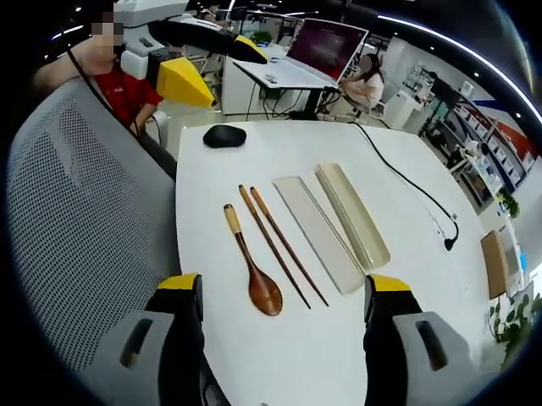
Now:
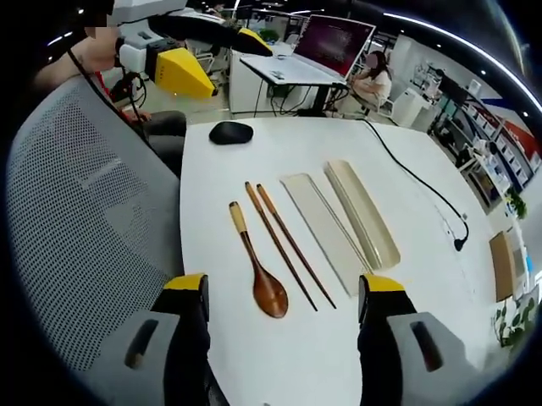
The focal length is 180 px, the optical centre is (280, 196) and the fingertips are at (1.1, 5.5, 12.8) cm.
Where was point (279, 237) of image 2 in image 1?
[273, 237]
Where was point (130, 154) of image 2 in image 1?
[127, 157]
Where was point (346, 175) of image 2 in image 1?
[337, 177]
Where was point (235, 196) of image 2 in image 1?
[229, 199]
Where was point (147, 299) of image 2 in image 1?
[143, 299]
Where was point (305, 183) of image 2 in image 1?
[297, 186]
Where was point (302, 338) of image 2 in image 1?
[297, 335]
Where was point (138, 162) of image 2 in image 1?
[135, 165]
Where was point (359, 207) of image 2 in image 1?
[349, 208]
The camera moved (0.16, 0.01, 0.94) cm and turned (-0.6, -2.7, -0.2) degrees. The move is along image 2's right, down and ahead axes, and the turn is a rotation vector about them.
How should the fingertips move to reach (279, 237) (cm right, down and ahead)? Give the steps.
Match in image 1: (273, 237)
Lens distortion: small
Without the rotation = (273, 237) rotated by (0.6, 2.7, 0.2) degrees = (281, 235)
Disparity in x = 281 − 279 = 2 px, too small to triangulate
Estimated depth ≈ 25.7 cm
Right of the camera = (x − centre x) × depth ÷ focal length = (279 − 280) × 25.7 ÷ 180 = -0.1 cm
Down from the camera = (y − centre y) × depth ÷ focal length = (237 − 196) × 25.7 ÷ 180 = 5.9 cm
From the fingertips = (right, down, depth) − fingertips = (-0.1, 5.9, 25.7) − (1.1, 5.5, 12.8) = (-1.2, 0.4, 12.9) cm
If I closed now, would that point be between the fingertips? no
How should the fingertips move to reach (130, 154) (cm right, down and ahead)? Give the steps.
Match in image 1: (127, 157)
Lens distortion: too large to triangulate
Estimated depth ≈ 17.6 cm
Right of the camera ≈ -20.4 cm
Down from the camera ≈ -5.8 cm
From the fingertips = (right, down, depth) − fingertips = (-20.4, -5.8, 17.6) − (1.1, 5.5, 12.8) = (-21.5, -11.3, 4.8) cm
If I closed now, would that point be between the fingertips? no
